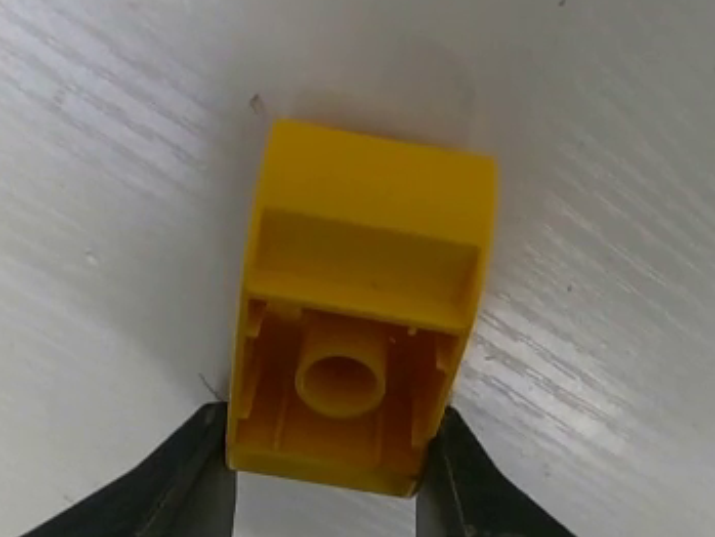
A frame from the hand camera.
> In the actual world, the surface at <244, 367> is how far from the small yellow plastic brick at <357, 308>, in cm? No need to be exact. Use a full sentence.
The actual distance between the surface at <244, 367> and the small yellow plastic brick at <357, 308> is close to 2 centimetres.
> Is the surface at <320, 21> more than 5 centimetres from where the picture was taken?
Yes.
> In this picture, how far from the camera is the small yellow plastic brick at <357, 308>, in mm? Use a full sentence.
The distance between the lens and the small yellow plastic brick at <357, 308> is 108 millimetres.
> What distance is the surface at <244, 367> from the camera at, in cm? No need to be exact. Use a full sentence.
The z-distance from the camera to the surface at <244, 367> is 12 centimetres.
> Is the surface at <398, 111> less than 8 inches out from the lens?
Yes.
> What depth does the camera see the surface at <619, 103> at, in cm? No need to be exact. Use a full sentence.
From the lens, the surface at <619, 103> is about 12 centimetres away.
